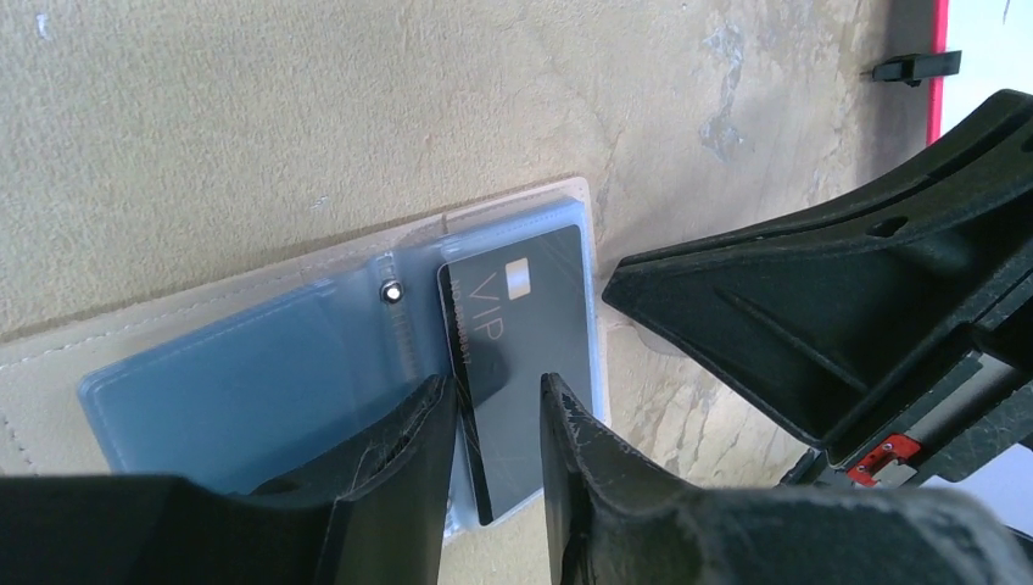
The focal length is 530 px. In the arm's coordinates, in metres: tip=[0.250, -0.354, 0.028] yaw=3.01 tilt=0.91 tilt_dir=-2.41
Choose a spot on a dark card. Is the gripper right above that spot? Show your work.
Dark card: at (514, 287)
Spot straight below the gripper: (479, 378)
Gap right in the picture ≈ 0.012 m
Gap up in the picture ≈ 0.026 m
Picture right, in the arm's axes = (cos(yaw), sin(yaw)) = (cos(3.01), sin(3.01)) = (-0.991, 0.131)
Picture up, in the arm's axes = (-sin(yaw), cos(yaw)) = (-0.131, -0.991)
Move = gap right × picture right + gap up × picture up = 0.012 × (-0.991, 0.131) + 0.026 × (-0.131, -0.991) = (-0.015, -0.024) m
Goal = tip + move = (0.250, -0.354) + (-0.015, -0.024) = (0.235, -0.378) m
Length of the move = √((-0.015)² + (-0.024)²) = 0.028 m
Lined up (within 0.02 m)? 0.028 ≥ 0.02, so no
